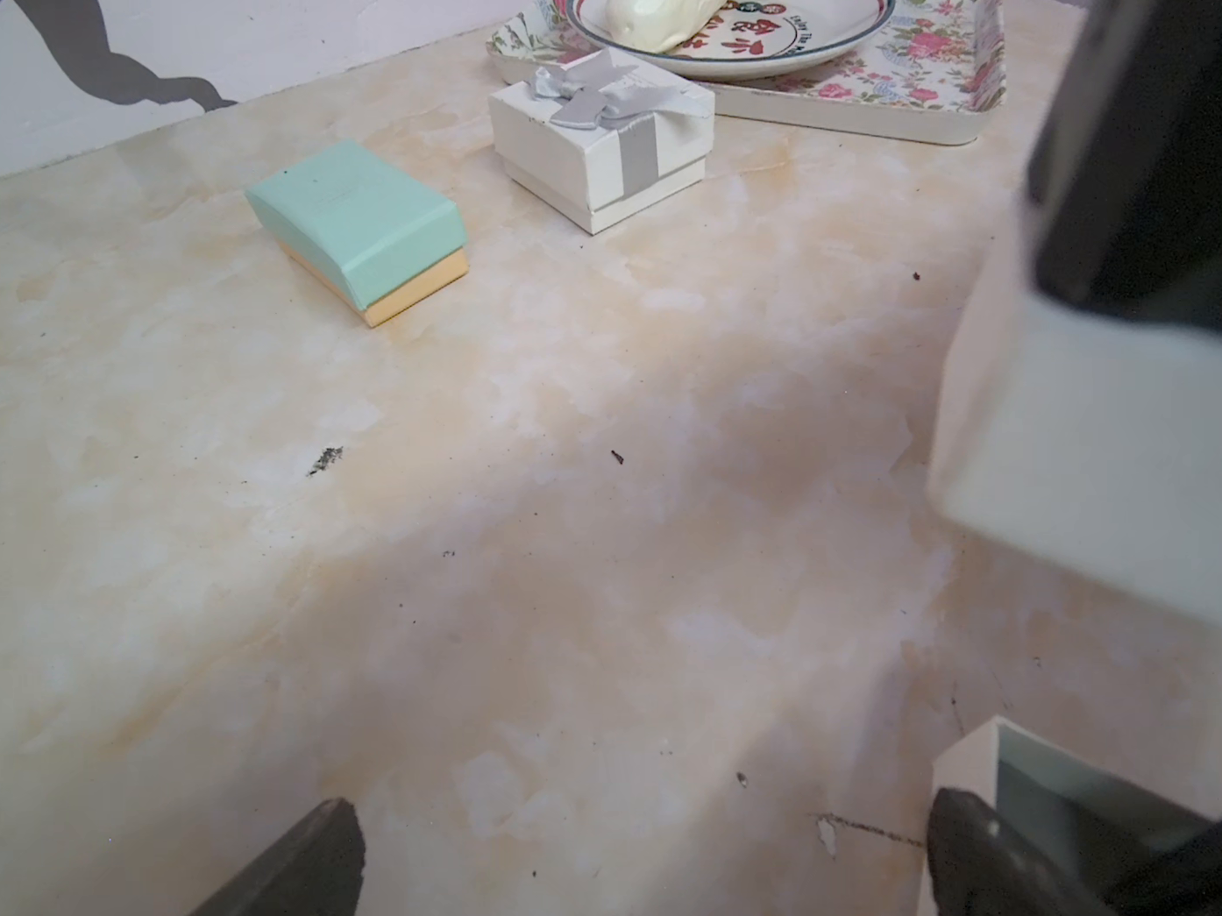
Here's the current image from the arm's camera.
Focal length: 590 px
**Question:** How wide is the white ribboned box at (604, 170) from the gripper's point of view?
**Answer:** Best guess: 9.6 cm.

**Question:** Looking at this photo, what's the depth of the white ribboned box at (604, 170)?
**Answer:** The white ribboned box at (604, 170) sits about 25.1 cm away.

